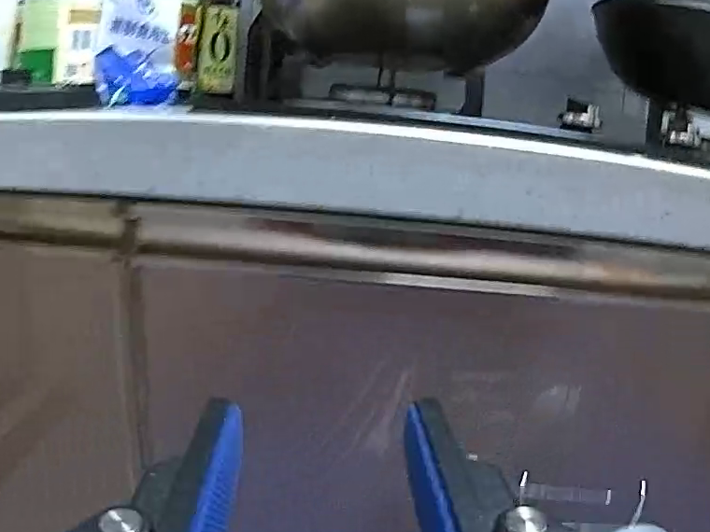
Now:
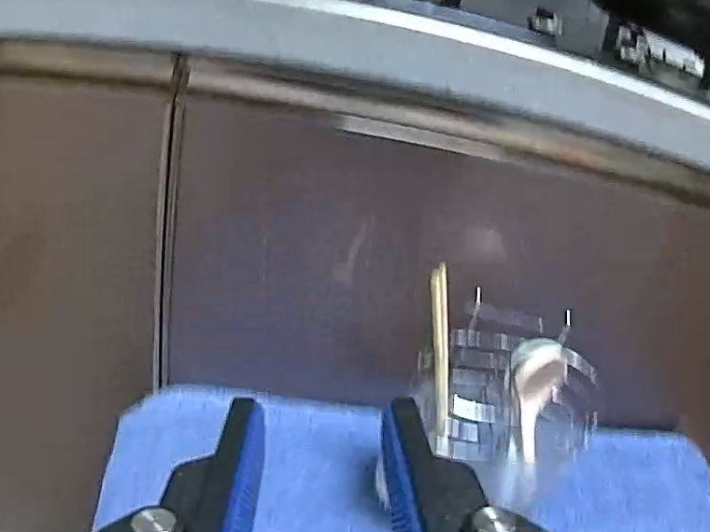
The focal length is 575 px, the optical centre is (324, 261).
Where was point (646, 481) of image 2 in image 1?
out of view
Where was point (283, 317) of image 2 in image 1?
[289, 506]
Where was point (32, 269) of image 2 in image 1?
[3, 446]
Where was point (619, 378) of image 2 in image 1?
[707, 525]
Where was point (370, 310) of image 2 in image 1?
[394, 492]
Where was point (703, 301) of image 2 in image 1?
out of view
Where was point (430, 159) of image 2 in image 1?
[449, 304]
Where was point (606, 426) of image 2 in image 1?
out of view
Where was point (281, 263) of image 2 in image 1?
[279, 445]
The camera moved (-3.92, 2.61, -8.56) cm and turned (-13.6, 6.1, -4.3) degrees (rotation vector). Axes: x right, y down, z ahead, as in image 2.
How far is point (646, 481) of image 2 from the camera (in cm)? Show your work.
In image 1: out of view, so can't triangulate
Depth ≈ 47.4 cm
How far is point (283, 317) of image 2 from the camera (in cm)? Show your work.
In image 1: (289, 506)
Lens distortion: too large to triangulate
Depth ≈ 47.7 cm
